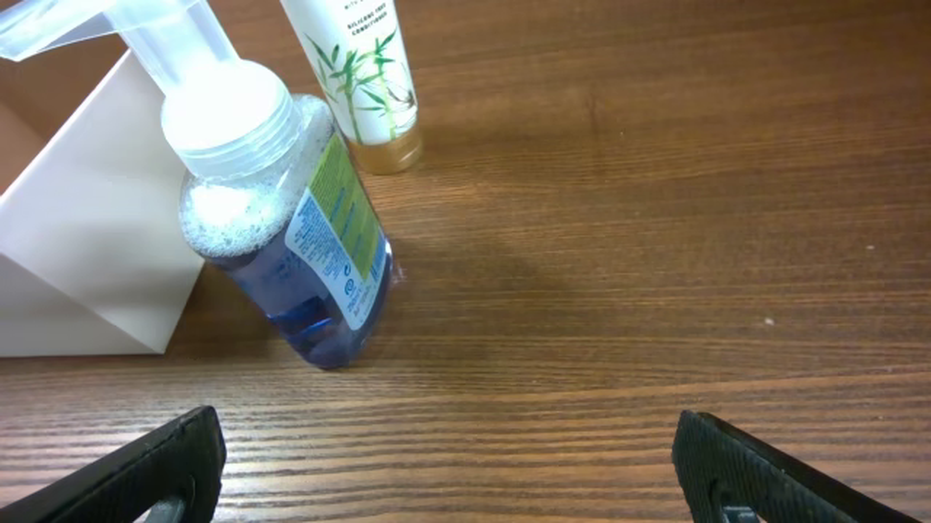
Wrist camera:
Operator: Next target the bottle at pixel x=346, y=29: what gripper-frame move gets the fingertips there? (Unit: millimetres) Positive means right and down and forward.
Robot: -58, -78, 187
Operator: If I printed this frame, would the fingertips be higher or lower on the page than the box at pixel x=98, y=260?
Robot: lower
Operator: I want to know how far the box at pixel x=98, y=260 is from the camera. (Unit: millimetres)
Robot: 201
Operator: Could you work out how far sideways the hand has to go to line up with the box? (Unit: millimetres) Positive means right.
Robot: -157
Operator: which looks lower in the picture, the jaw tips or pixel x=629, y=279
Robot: the jaw tips
